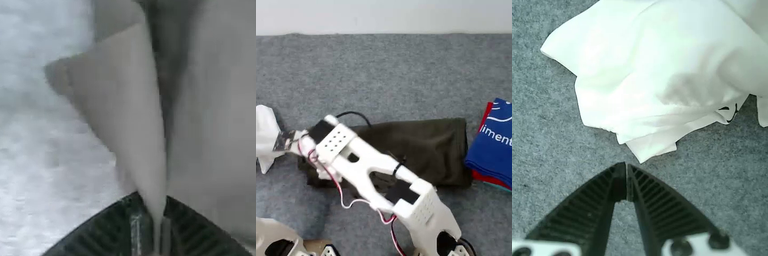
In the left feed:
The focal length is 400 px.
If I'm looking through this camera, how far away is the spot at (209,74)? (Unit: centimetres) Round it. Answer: Its depth is about 13 cm.
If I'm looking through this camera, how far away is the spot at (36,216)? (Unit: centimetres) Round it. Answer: Its depth is about 18 cm.
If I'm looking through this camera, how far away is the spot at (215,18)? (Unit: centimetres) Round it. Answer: Its depth is about 13 cm.
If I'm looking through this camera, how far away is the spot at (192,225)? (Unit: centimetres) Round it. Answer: Its depth is about 11 cm.
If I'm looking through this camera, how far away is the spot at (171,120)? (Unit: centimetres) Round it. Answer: Its depth is about 14 cm.
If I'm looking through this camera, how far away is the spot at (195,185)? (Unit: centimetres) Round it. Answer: Its depth is about 16 cm.
